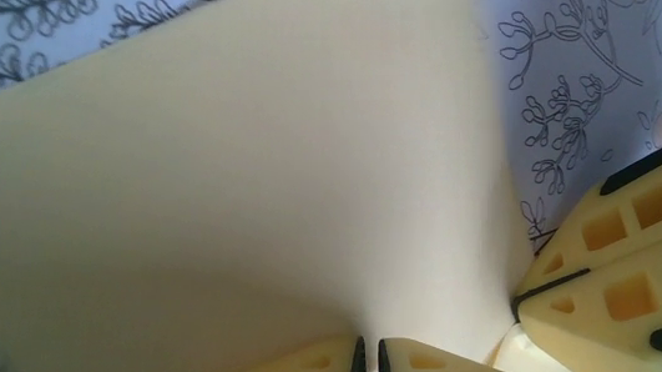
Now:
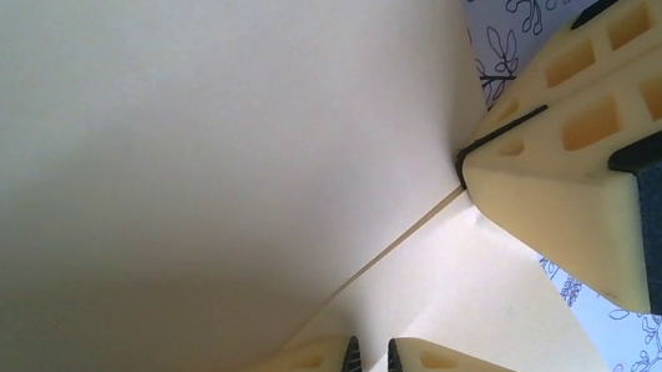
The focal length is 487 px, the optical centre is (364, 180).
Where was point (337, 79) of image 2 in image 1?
[407, 285]
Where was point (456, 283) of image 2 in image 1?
out of view
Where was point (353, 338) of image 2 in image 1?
on the gripper
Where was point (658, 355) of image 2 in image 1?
out of view
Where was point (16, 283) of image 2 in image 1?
out of view
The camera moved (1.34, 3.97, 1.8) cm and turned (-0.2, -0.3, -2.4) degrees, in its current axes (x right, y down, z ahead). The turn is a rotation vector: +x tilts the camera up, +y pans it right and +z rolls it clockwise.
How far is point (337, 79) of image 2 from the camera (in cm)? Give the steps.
Same point in image 1: (407, 285)
Lens distortion: small
With the camera's turn undone = (407, 285) rotated by (0.2, 0.3, 2.4) degrees = (405, 285)
Parallax in y = 285 - 79 = 206 px
Pixels from centre = 285 - 180 = 105 px
Depth = (focal length × move down - pixels from centre × move ahead) / parallax = (487 × 3.97 - 105 × 1.8) / 206 = (1933.39 - 189) / 206 = 1744.39 / 206 = 8.5 cm
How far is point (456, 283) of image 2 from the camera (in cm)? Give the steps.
Same point in image 1: out of view, so can't triangulate
Depth ≈ 11.0 cm
